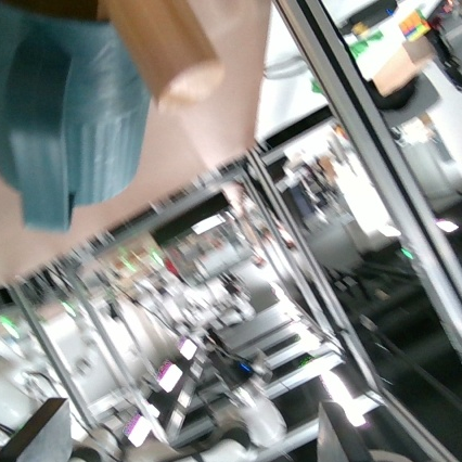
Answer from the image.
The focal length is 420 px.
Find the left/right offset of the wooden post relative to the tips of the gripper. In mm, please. My estimate is 6 millimeters to the left.
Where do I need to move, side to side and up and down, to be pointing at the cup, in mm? 47 millimeters to the left and 117 millimeters up to line up with the cup.
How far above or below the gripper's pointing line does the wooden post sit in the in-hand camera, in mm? Go 127 millimeters up.
